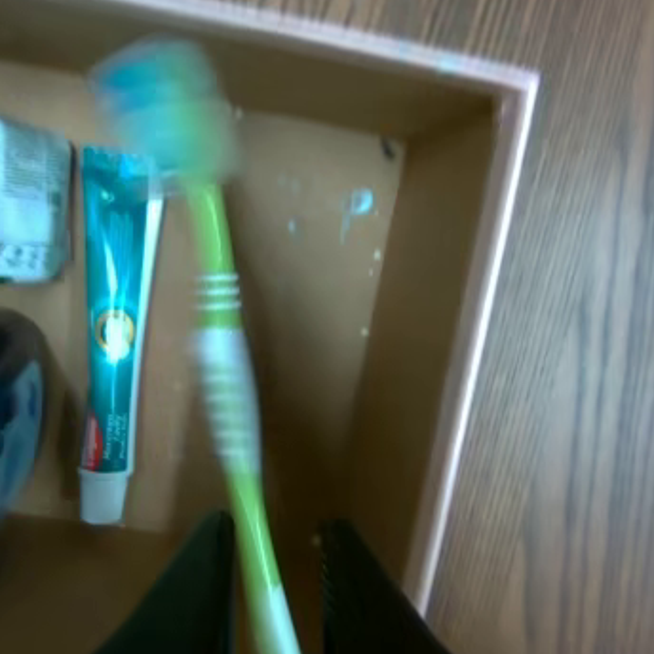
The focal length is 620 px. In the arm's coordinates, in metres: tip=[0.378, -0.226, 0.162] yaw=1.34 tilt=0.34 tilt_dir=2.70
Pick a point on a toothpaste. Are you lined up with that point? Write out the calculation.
Toothpaste: pixel (122, 198)
Where the gripper would land: (249, 344)
Offset right in the picture ≈ -0.050 m
Offset up in the picture ≈ 0.059 m
Picture right, in the arm's axes = (cos(yaw), sin(yaw)) = (cos(1.34), sin(1.34)) = (0.229, 0.973)
Picture up, in the arm's axes = (-sin(yaw), cos(yaw)) = (-0.973, 0.229)
Move = offset right · picture right + offset up · picture up = -0.050 · (0.229, 0.973) + 0.059 · (-0.973, 0.229) = (-0.069, -0.035) m
New position = tip + move = (0.378, -0.226) + (-0.069, -0.035) = (0.309, -0.261) m
Length of the move = √((-0.069)² + (-0.035)²) = 0.077 m
Lined up (within 0.02 m)? 0.077 ≥ 0.02, so no
